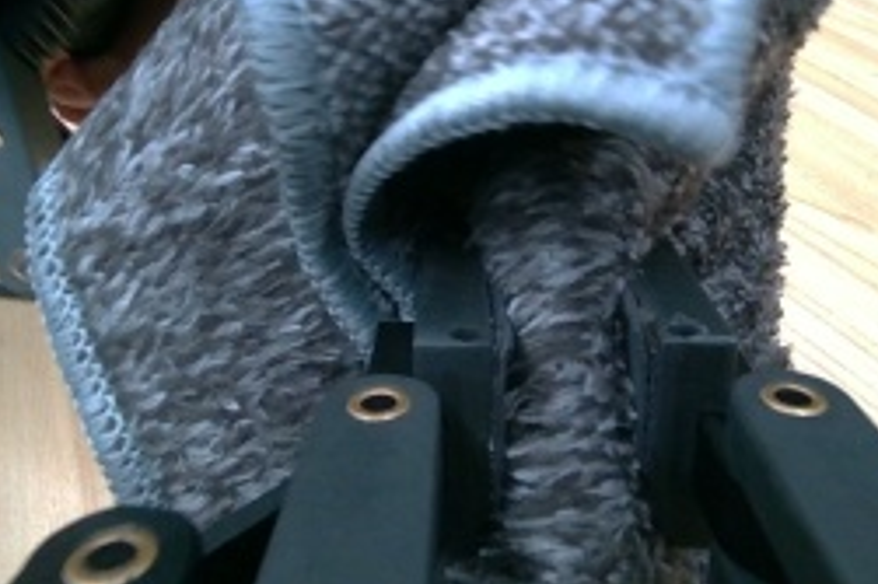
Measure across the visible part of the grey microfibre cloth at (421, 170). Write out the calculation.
Real size ~ 10.6 cm
Edges: (101, 103), (779, 247)
Apparent size = sqrt((779 - 101)**2 + (247 - 103)**2) = 693 px
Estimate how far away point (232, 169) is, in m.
0.088
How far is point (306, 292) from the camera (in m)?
0.092
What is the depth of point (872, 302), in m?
0.248
